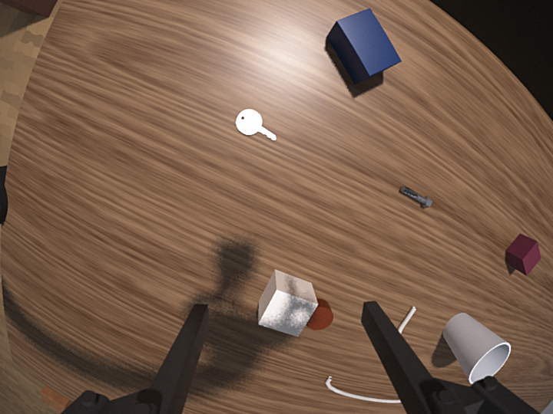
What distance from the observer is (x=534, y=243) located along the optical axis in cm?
29.6

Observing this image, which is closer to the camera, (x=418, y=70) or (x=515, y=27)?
(x=418, y=70)

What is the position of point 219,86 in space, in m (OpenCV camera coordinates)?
(-0.059, -0.126, 0.272)

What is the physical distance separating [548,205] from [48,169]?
76.0 centimetres

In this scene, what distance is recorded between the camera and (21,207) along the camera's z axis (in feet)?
0.951

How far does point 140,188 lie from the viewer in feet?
0.963

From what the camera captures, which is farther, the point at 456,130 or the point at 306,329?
the point at 306,329

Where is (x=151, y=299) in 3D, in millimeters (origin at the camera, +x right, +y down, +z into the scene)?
(-160, 119, 327)

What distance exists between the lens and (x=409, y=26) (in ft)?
0.855

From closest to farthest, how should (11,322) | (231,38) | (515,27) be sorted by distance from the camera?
(231,38) → (11,322) → (515,27)

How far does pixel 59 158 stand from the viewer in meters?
0.279

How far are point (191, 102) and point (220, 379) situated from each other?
378 mm

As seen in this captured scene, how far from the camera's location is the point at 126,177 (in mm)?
290

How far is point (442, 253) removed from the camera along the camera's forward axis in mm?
329

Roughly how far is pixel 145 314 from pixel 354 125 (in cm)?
35.0

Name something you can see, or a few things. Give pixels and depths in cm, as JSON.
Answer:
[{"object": "bolt", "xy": [417, 196], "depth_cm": 29.9}, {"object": "key", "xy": [252, 123], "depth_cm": 28.1}, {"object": "cup", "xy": [475, 346], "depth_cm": 28.1}, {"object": "cube", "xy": [286, 303], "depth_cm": 28.0}, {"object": "block", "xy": [362, 45], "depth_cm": 22.4}, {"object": "cylinder", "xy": [320, 316], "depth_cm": 31.8}]

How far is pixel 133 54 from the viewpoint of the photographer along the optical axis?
25.7 cm

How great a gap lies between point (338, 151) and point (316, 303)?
162mm
